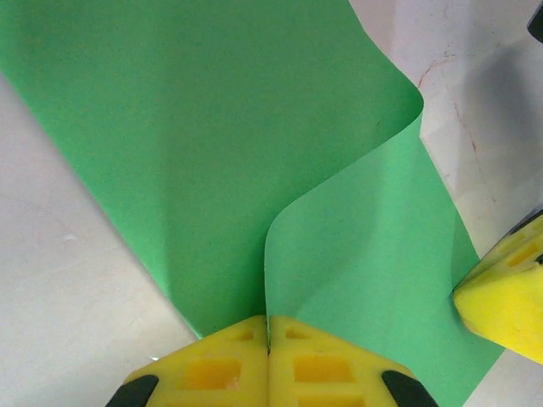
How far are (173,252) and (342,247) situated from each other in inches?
1.96

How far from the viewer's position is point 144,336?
0.290 feet

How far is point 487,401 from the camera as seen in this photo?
13.8 centimetres

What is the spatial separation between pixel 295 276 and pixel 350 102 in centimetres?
5.7

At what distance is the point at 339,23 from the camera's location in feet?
0.375

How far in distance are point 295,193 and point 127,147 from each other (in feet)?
0.154

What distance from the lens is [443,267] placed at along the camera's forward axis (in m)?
0.129

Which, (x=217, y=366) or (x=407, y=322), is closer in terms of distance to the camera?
(x=217, y=366)

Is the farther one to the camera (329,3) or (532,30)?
(532,30)

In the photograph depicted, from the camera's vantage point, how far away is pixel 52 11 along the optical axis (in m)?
0.080

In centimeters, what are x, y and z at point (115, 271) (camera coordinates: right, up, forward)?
(-3.8, -1.6, 8.6)

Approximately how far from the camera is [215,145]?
0.095m

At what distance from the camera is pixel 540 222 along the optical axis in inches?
5.03

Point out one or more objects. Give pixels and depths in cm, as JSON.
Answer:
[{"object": "sheet", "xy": [245, 146], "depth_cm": 9.9}]

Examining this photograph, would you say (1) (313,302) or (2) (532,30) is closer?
(1) (313,302)

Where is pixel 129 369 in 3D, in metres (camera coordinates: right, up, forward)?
(-0.035, -0.040, 0.087)

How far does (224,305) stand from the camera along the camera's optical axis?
0.095m
